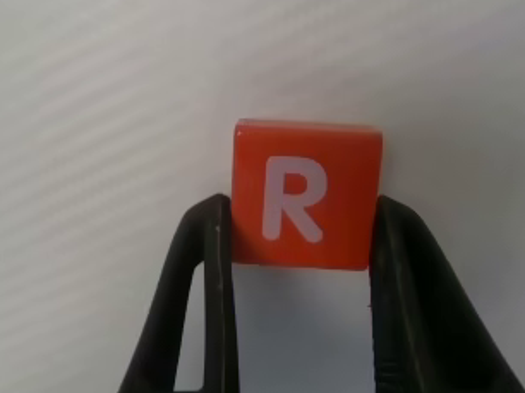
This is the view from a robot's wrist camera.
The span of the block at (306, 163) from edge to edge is 2.9 cm.
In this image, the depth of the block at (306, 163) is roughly 11.0 cm.
